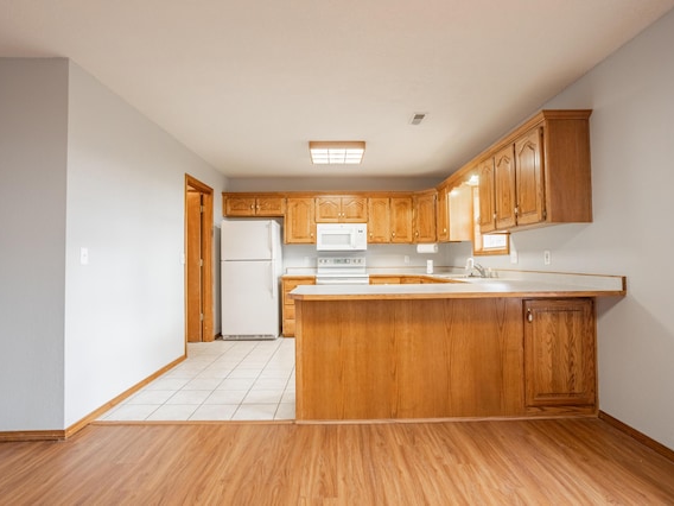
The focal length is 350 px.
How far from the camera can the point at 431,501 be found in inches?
62.6

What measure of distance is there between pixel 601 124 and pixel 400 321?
1904 mm

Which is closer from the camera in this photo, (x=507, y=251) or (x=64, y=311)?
(x=64, y=311)

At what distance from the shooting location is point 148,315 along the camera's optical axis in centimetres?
333

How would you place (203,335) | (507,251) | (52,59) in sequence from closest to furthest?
(52,59) < (507,251) < (203,335)

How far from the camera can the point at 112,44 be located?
220 centimetres

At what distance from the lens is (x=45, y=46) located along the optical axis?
224 centimetres

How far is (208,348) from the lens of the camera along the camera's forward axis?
4.58 meters

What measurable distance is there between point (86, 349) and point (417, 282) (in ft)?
12.6

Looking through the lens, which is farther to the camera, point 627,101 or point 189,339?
point 189,339

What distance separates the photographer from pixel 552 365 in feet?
7.85

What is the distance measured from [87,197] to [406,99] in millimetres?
2492

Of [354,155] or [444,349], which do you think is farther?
[354,155]

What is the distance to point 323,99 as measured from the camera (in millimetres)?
2874

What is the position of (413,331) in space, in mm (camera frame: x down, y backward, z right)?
(541, -2418, 528)

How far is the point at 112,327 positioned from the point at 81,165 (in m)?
1.20

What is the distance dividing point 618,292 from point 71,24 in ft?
11.7

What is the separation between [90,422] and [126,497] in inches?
41.3

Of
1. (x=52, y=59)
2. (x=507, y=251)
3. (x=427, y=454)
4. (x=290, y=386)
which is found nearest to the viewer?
(x=427, y=454)

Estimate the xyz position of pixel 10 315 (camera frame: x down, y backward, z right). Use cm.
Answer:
(40, -232, -207)

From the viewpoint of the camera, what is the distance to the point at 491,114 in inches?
126

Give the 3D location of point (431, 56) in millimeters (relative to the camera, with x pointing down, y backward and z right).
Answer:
(-1269, -2275, 612)

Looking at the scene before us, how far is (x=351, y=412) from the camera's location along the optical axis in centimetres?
240
